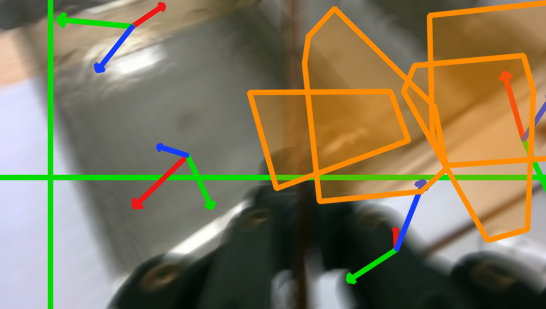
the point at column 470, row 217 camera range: 24.6 cm
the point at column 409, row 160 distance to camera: 26.4 cm
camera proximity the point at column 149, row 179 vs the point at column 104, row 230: the point at column 104, row 230
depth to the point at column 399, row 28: 30.3 cm
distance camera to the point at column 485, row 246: 23.6 cm
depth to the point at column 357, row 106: 28.2 cm
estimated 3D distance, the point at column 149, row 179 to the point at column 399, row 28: 29.8 cm
